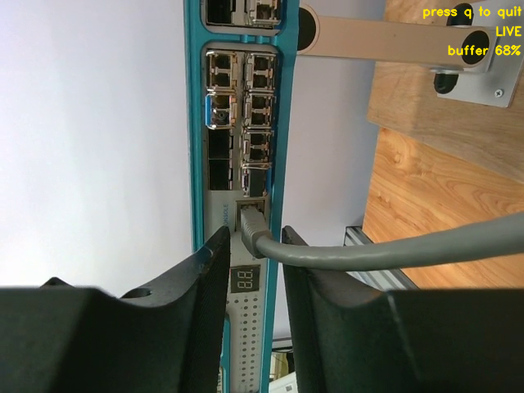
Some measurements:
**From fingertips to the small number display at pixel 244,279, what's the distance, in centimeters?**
2.8 centimeters

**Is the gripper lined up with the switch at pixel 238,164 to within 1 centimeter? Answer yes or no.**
No

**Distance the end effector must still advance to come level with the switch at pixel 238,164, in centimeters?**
1.9 centimeters

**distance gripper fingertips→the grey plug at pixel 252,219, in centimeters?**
1.9 centimeters

